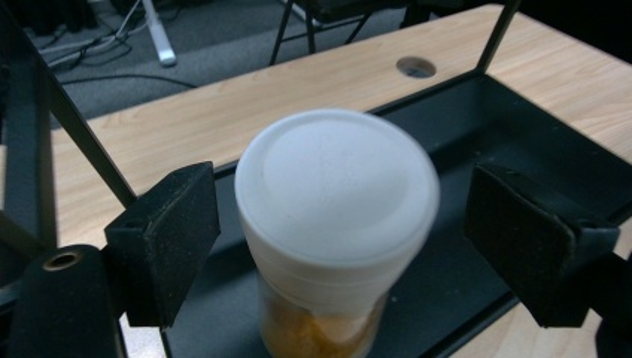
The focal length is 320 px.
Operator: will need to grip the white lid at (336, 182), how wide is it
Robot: Just about 0.05 metres.
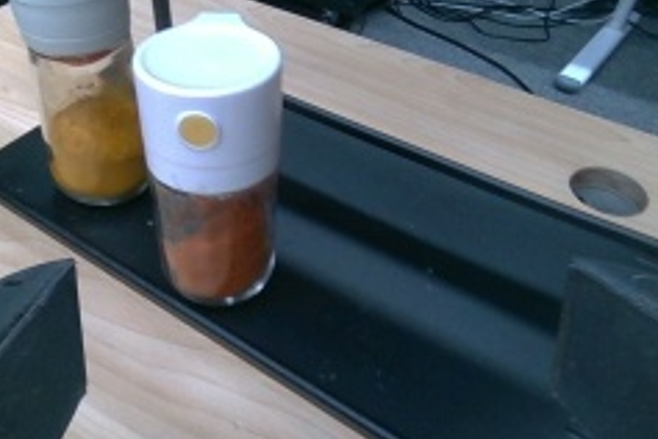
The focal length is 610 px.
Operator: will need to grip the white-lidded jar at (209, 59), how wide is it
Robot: Just about 0.05 metres.
